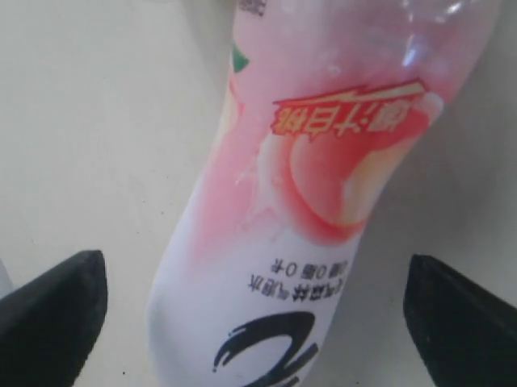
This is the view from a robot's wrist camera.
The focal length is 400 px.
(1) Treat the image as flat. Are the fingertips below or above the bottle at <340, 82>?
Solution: Below.
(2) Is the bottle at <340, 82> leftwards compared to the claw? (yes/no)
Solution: No.
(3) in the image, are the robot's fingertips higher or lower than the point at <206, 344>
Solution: Higher.
